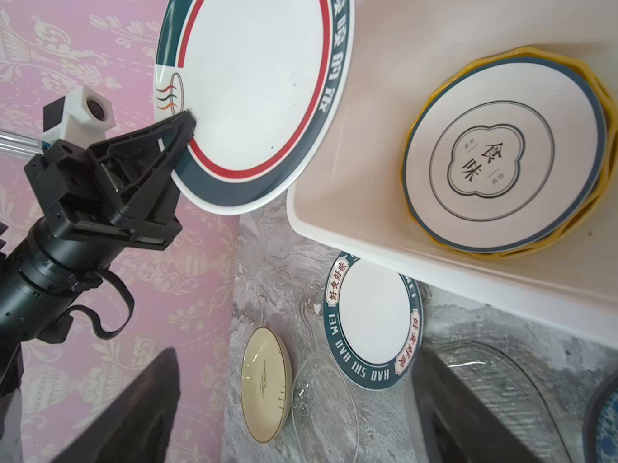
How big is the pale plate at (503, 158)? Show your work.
Real size ≈ 17.3 cm
Opposite edges: (450, 85), (560, 224)
Size in pixels = √((560 − 450)² + (224 − 85)²) = 177 px
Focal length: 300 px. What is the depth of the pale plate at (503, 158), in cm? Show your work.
Distance from the camera = focal length × real size / size in pixels = 300 × 17.3 / 177 = 29.3 cm
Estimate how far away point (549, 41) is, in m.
0.268
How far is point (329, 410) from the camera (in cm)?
46.1
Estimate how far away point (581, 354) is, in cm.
24.7
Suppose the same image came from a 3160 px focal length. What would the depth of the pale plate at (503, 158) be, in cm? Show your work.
Distance from the camera = focal length × real size / size in pixels = 3160 × 17.3 / 177 = 308.9 cm
